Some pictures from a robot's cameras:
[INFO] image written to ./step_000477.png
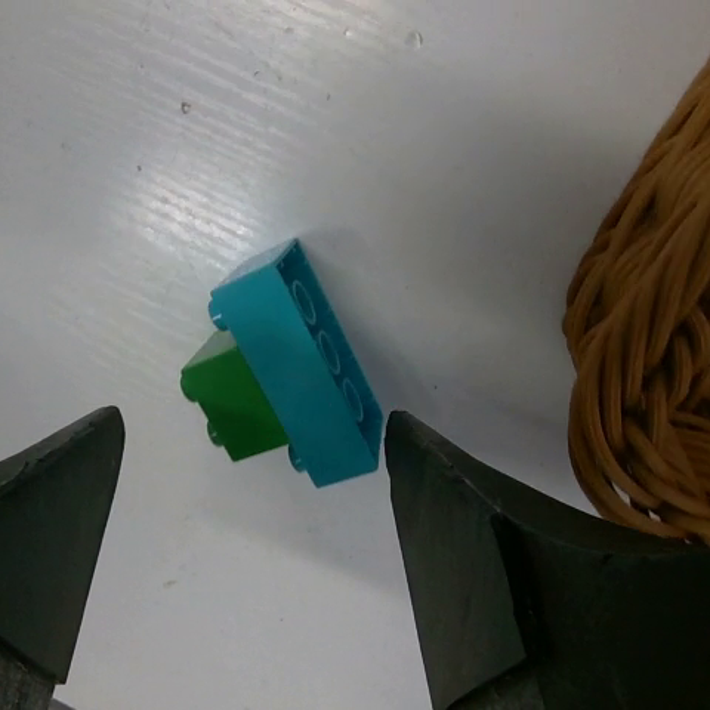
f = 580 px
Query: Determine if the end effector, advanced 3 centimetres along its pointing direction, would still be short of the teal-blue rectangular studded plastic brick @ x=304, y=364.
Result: no
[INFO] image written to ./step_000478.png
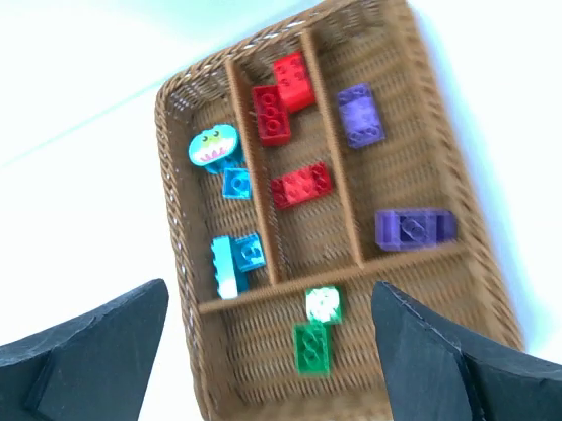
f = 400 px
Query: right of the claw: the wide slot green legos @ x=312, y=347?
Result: yes
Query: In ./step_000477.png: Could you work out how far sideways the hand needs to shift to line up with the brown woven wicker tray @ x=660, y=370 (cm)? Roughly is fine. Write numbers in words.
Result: eight centimetres right
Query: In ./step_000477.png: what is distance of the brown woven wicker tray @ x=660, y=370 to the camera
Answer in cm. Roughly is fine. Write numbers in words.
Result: ten centimetres
